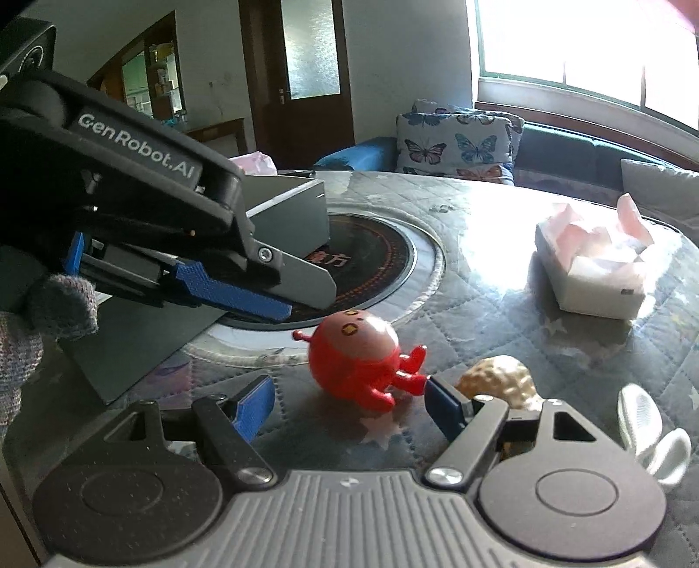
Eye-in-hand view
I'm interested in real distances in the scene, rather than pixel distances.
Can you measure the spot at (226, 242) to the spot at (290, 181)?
About 0.272 meters.

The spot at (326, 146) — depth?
About 2.212 meters.

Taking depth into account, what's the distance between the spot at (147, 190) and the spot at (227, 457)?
About 0.062 meters.

